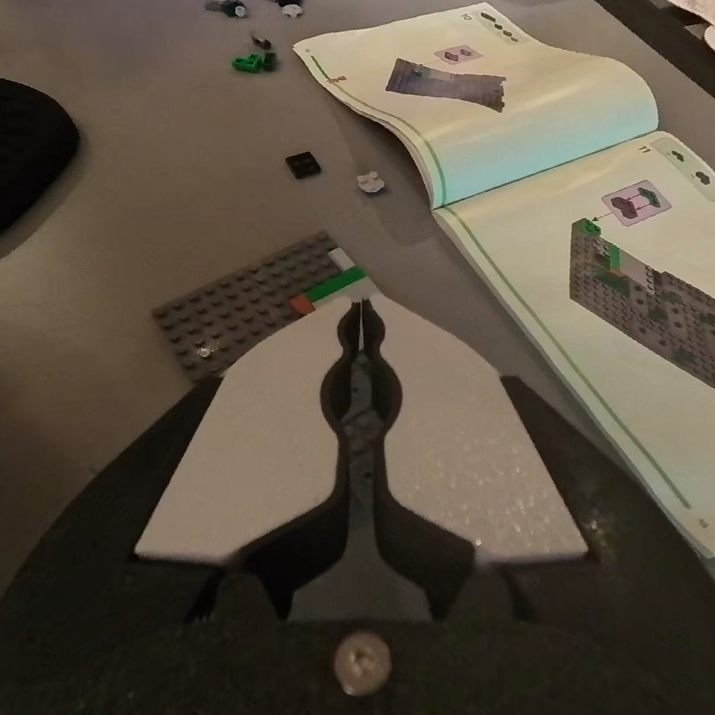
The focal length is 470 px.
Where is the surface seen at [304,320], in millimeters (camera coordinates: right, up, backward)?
(-13, 10, -114)

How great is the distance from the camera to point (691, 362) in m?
0.222

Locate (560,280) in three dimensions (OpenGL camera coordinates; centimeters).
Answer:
(10.5, 4.1, -24.1)

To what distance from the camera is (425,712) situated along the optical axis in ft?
0.157

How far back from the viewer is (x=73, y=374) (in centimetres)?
20.9

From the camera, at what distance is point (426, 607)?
6.80 inches

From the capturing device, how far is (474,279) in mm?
242

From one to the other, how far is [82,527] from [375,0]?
445mm

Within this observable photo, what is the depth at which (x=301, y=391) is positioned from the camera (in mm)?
92

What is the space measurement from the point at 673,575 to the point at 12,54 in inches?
17.59

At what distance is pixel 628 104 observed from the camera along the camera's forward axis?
289mm

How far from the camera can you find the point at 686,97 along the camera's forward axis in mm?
326

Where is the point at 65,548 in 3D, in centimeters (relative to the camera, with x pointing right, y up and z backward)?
(-4.0, -2.6, -6.6)

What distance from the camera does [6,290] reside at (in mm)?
228

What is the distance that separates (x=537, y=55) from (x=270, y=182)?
0.227 meters
